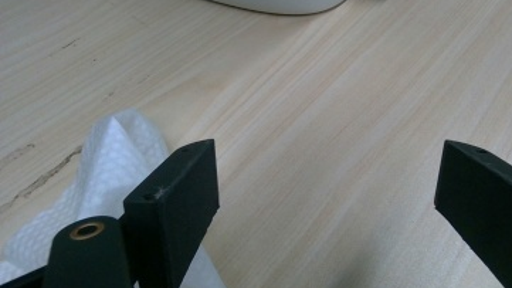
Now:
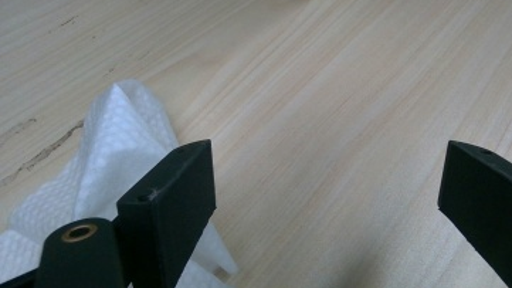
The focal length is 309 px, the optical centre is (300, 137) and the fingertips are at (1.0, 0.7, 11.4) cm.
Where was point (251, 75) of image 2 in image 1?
[251, 100]
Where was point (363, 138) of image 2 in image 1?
[364, 165]
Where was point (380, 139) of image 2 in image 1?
[381, 166]
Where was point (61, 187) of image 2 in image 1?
[57, 217]
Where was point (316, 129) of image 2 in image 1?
[316, 156]
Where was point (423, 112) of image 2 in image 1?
[423, 138]
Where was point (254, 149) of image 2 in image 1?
[253, 177]
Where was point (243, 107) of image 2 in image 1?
[242, 132]
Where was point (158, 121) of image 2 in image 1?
[156, 150]
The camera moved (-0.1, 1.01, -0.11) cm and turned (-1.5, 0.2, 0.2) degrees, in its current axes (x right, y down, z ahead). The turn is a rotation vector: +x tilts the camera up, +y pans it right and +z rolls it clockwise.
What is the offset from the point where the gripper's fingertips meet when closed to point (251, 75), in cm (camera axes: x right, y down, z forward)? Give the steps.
Same point in image 1: (251, 100)
Lens distortion: small
With the camera's turn undone = (251, 100) rotated by (1.5, -0.2, -0.2) degrees = (250, 92)
Disparity in y = 92 - 75 = 17 px
Pixels from centre = 92 - 137 = -45 px
Depth = (focal length * move down - pixels from centre * move ahead) / disparity = (309 * 1.01 - (-45) * (-0.11)) / 17 = (312.09 - 4.95) / 17 = 307.14 / 17 = 18.1 cm
Right of the camera = (x - centre x) * depth / focal length = (251 - 300) * 18.1 / 309 = -2.9 cm
Down from the camera = (y - centre y) * depth / focal length = (75 - 137) * 18.1 / 309 = -3.6 cm
Offset = (right, down, depth) - fingertips = (-2.9, -3.6, 18.1) - (1.0, 0.7, 11.4) = (-3.9, -4.3, 6.7) cm
Would closing now pinch that exact spot? no
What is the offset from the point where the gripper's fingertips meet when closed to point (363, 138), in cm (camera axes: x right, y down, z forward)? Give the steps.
Same point in image 1: (364, 165)
Lens distortion: small
With the camera's turn undone = (364, 165) rotated by (1.5, -0.2, -0.2) degrees = (363, 157)
Disparity in y = 157 - 138 = 19 px
Pixels from centre = 157 - 137 = 20 px
Depth = (focal length * move down - pixels from centre * move ahead) / disparity = (309 * 1.01 - 20 * (-0.11)) / 19 = (312.09 - (-2.2)) / 19 = 314.29 / 19 = 16.5 cm
Right of the camera = (x - centre x) * depth / focal length = (363 - 300) * 16.5 / 309 = 3.4 cm
Down from the camera = (y - centre y) * depth / focal length = (138 - 137) * 16.5 / 309 = 0.1 cm
Offset = (right, down, depth) - fingertips = (3.4, 0.1, 16.5) - (1.0, 0.7, 11.4) = (2.4, -0.6, 5.1) cm
Would closing now pinch that exact spot? no
